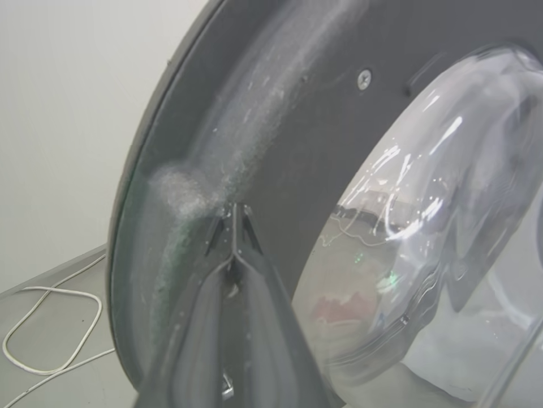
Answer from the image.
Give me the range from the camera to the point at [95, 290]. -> 73.2 centimeters.
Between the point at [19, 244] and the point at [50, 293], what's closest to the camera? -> The point at [19, 244] is nearer.
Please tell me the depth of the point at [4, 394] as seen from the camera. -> 49.3 centimeters.
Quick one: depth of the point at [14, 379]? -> Its depth is about 51.9 centimeters.
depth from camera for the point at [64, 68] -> That's 47.6 centimeters.
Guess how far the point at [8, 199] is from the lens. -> About 51.1 centimeters.
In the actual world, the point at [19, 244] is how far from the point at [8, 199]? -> 12.2 centimeters
